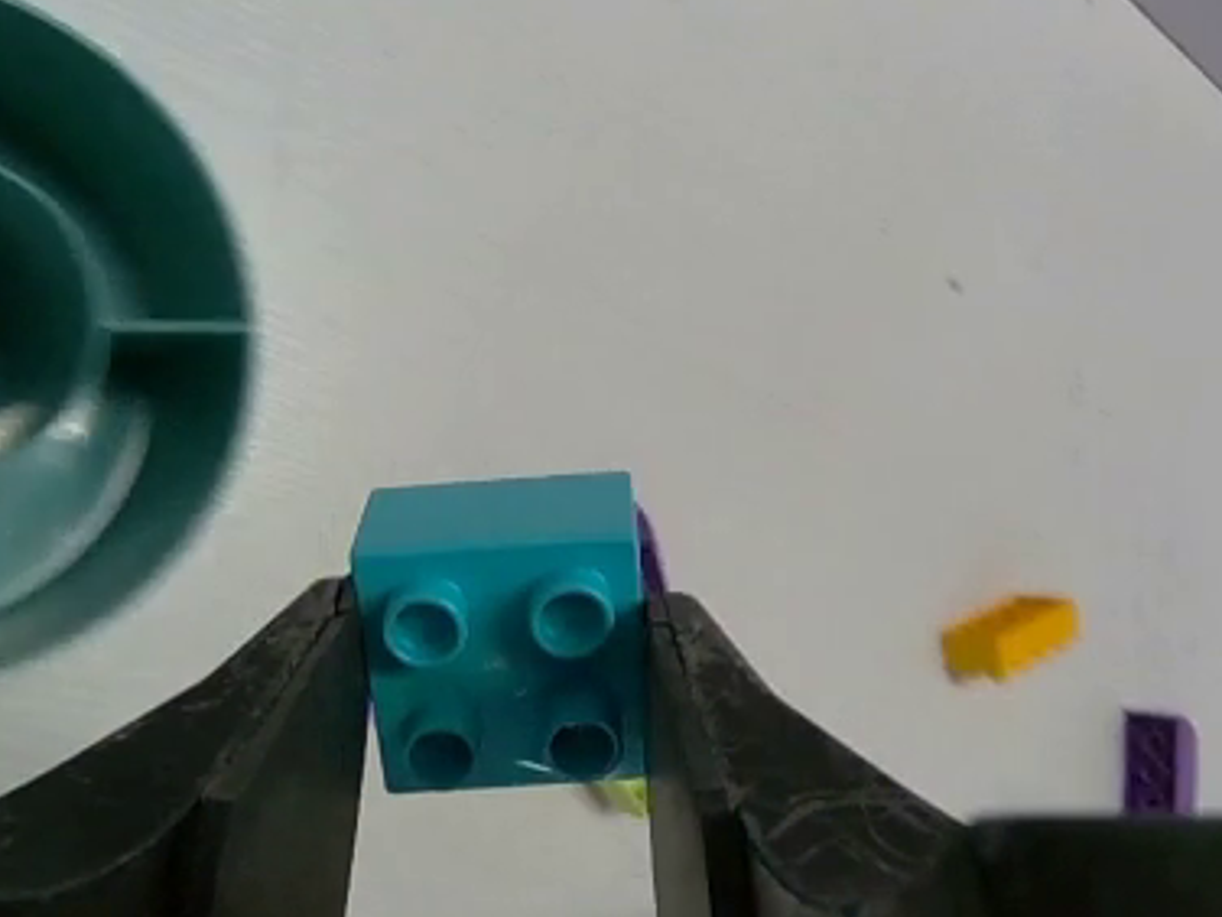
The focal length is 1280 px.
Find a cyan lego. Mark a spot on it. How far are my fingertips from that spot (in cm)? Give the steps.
Where the fingertips would meet: pixel (508, 618), depth ≈ 14.9 cm
Cyan lego: pixel (502, 583), depth ≈ 14.1 cm
Ahead = object depth − fingertip depth = 14.1 − 14.9 = -0.8 cm
Right of the fingertips ≈ 0.0 cm
Down from the fingertips ≈ -0.5 cm
Total distance = √(ahead² + right² + down²) = √((-0.8)² + 0.0² + (-0.5)²) = 0.9 cm
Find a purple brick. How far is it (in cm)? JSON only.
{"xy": [1158, 746], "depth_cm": 67.6}
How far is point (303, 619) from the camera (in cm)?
13.0
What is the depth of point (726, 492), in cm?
52.1
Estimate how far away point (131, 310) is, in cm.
32.7
